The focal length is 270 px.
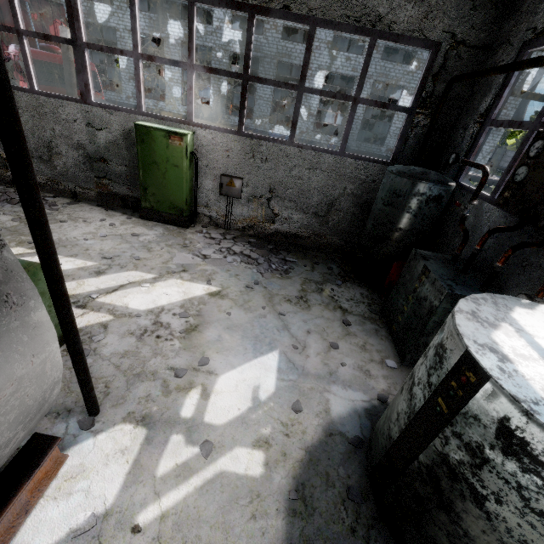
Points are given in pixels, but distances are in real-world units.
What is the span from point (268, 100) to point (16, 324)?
30315 mm

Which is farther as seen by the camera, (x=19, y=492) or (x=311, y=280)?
(x=311, y=280)

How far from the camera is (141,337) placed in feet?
14.0

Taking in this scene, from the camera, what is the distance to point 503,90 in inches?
200

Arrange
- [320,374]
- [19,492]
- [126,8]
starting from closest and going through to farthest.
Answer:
1. [19,492]
2. [320,374]
3. [126,8]

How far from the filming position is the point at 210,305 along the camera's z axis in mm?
5203

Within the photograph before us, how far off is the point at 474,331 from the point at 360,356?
2708 millimetres

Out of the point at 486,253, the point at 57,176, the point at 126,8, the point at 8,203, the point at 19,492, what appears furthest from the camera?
the point at 126,8

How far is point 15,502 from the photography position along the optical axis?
2352 millimetres

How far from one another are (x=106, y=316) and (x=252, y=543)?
371 centimetres

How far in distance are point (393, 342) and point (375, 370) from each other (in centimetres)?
92

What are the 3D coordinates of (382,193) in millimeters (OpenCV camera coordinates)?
(2491, -1780, 6156)

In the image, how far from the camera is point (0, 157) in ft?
25.8

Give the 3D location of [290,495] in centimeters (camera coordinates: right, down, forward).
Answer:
(19, 235, 286)

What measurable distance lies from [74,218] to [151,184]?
2.20 meters

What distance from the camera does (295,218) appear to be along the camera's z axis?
7887mm

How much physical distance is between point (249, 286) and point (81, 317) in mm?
3037

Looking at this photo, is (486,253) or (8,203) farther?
(8,203)

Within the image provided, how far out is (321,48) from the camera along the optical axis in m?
24.2

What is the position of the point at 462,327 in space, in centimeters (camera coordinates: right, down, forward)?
(157, 46, 224)

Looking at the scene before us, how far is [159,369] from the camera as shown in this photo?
3.87 m

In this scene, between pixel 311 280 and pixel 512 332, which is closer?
pixel 512 332

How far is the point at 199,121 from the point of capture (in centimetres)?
2414
